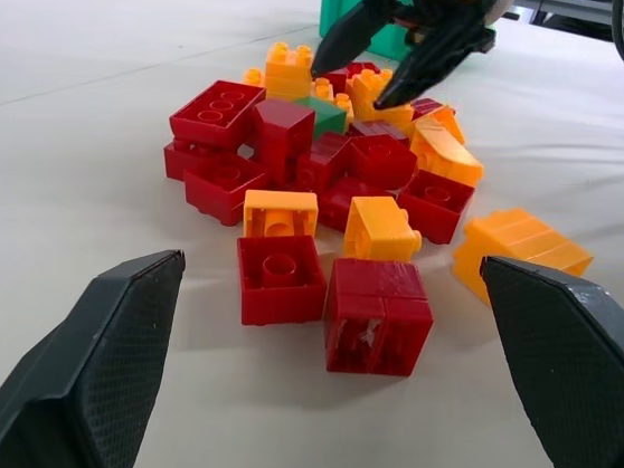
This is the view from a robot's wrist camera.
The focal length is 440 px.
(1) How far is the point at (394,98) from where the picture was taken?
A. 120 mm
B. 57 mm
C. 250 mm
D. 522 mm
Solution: C
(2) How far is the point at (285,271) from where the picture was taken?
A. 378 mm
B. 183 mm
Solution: B
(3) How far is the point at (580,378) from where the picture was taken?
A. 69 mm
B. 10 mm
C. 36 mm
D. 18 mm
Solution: A
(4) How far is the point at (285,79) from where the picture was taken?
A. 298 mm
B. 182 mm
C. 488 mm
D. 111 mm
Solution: A
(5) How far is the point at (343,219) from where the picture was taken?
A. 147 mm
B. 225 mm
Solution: B
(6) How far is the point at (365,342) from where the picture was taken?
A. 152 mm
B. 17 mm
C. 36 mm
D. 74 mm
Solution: A
